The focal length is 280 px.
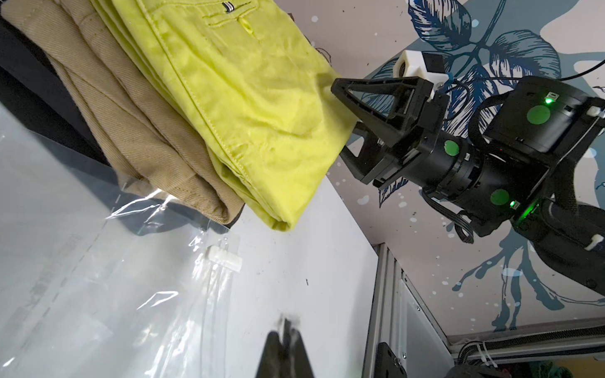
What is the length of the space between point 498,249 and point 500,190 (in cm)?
36.3

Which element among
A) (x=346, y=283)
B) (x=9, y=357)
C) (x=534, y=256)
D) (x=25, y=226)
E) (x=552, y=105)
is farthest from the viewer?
(x=534, y=256)

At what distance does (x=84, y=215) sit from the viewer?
19.2 centimetres

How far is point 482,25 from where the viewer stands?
0.425 m

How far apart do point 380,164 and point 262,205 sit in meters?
0.141

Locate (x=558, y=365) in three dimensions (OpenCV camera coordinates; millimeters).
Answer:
(503, 327, 602)

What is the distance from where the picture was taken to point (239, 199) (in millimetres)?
232

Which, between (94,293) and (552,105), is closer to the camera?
(94,293)

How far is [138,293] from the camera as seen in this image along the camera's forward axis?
0.663ft

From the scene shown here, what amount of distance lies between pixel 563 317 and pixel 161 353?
71.3cm

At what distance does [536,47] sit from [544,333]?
0.497 m

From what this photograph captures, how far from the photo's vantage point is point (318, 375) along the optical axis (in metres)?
0.319

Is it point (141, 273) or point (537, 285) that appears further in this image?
point (537, 285)

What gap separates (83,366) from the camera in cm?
16.2

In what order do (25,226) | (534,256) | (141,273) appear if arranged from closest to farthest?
(25,226) → (141,273) → (534,256)

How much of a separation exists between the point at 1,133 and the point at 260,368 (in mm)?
227

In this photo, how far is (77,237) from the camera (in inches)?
7.23

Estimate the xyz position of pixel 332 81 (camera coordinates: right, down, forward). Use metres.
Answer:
(0.028, -0.100, 0.280)

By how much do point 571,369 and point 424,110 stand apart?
2.199 feet

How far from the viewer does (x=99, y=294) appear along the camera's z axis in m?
0.182

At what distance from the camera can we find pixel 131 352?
0.607ft

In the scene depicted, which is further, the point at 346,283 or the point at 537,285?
the point at 537,285

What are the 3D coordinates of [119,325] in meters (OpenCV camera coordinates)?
(-0.127, 0.088, 0.185)
